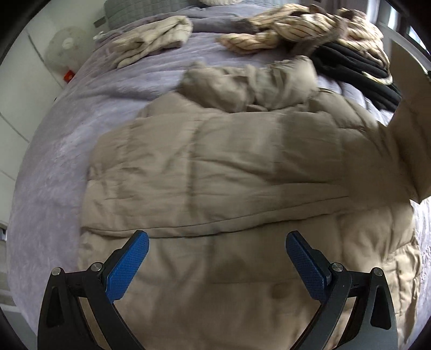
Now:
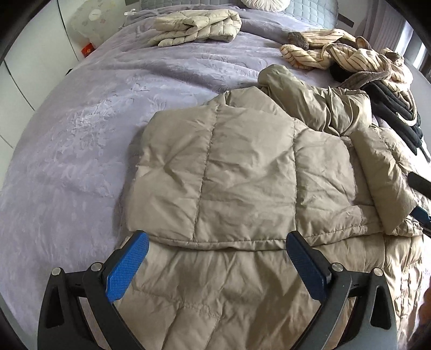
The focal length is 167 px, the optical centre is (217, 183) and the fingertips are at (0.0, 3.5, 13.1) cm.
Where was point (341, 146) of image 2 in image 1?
[255, 123]
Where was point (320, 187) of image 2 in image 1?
[213, 172]
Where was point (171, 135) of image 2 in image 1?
[103, 153]
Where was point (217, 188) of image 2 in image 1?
[124, 188]
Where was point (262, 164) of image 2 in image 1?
[159, 162]
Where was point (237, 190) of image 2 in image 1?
[134, 188]
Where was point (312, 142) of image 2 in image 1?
[215, 127]
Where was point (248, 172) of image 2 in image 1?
[145, 172]
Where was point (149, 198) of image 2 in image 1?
[91, 203]
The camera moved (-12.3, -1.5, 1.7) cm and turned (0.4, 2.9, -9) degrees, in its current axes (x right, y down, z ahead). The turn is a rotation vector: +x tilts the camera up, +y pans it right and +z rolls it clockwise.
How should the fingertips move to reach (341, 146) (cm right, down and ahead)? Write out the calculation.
In image 1: (255, 123)
Lens distortion: too large to triangulate
Depth by eye ≈ 17.8 cm
Right of the camera ≈ 17.0 cm
Down from the camera ≈ -5.1 cm
From the fingertips = (right, down, depth) - fingertips = (17.0, -5.1, 17.8) - (0.0, 3.5, 13.1) = (17.0, -8.6, 4.7) cm
Between the fingers? no
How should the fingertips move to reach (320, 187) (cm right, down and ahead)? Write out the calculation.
In image 1: (213, 172)
Lens distortion: too large to triangulate
Depth by eye ≈ 15.5 cm
Right of the camera ≈ 11.1 cm
Down from the camera ≈ 0.4 cm
From the fingertips = (right, down, depth) - fingertips = (11.1, 0.4, 15.5) - (0.0, 3.5, 13.1) = (11.1, -3.1, 2.4) cm
Between the fingers? no
